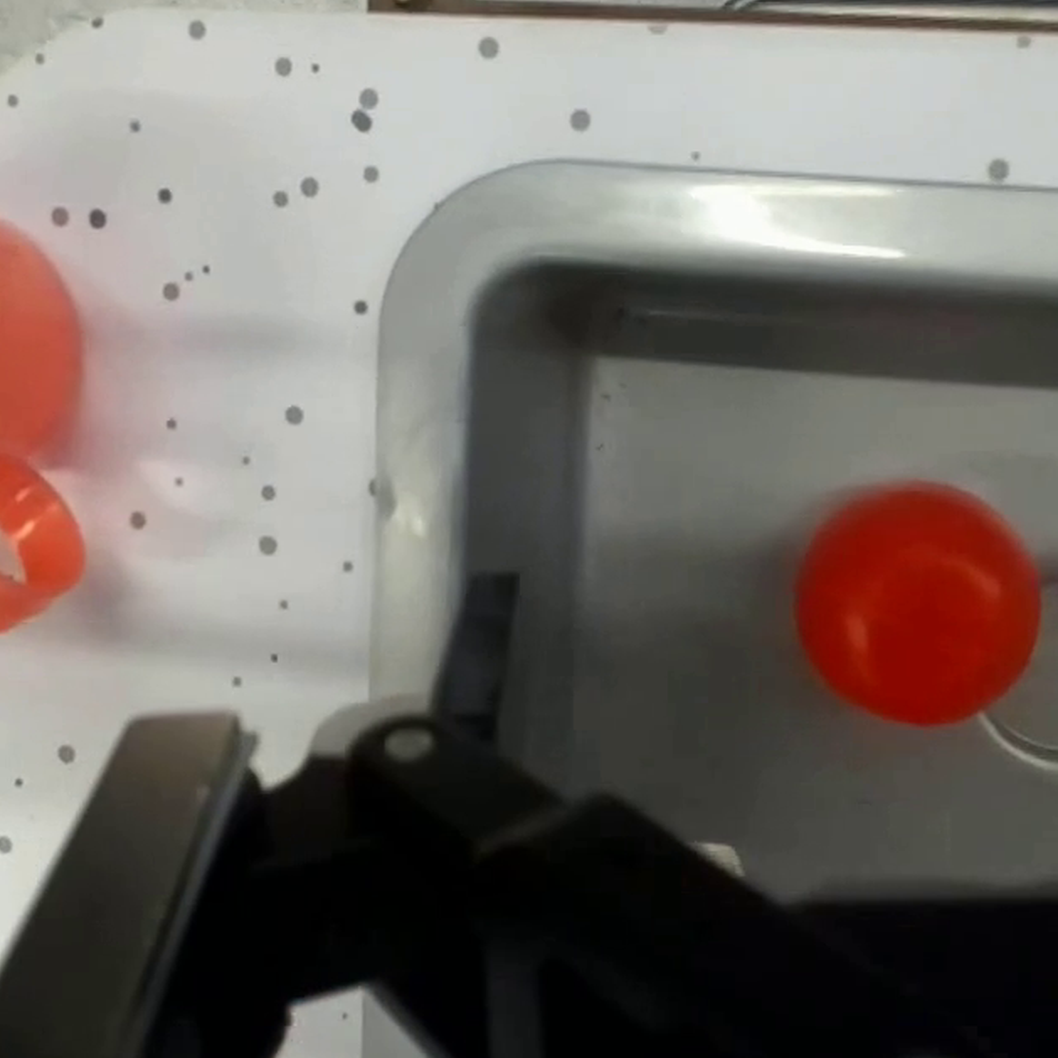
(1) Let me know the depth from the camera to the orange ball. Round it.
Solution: 8 in
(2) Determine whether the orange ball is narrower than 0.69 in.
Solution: no
